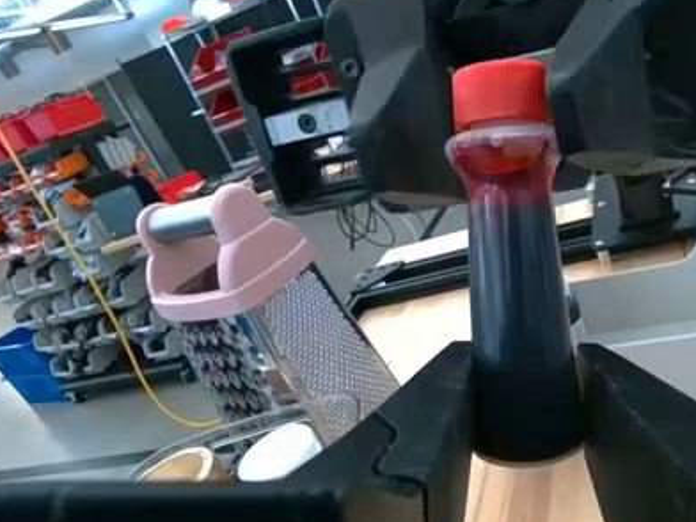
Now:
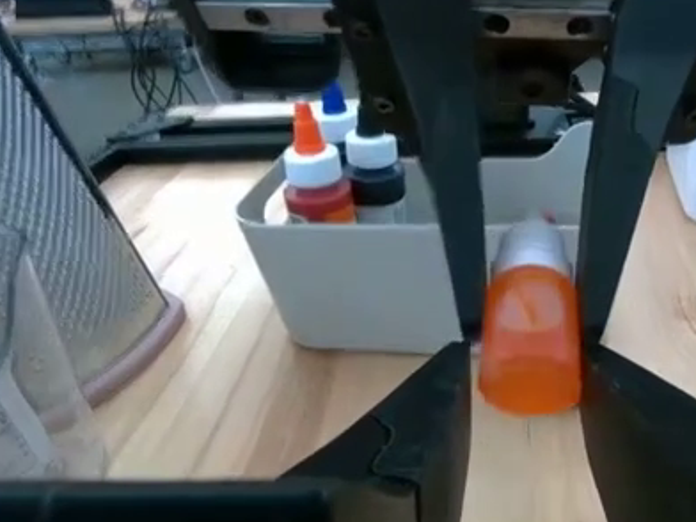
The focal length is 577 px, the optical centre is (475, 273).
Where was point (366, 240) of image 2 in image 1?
hidden
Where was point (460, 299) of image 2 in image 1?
moved
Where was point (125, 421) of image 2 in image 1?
hidden
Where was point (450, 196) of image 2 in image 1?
moved
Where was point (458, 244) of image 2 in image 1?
moved
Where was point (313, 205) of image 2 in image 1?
hidden
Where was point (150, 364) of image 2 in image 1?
hidden
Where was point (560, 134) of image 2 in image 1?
out of view
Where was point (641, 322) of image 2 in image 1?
out of view
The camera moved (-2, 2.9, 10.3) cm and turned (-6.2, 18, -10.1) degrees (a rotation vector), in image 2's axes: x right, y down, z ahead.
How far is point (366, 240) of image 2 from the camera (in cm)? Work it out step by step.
Same point in image 1: hidden, so can't triangulate
Estimated depth ≈ 25.9 cm
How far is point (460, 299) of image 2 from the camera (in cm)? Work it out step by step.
Same point in image 1: it moved, so can't triangulate
Estimated depth ≈ 10.8 cm
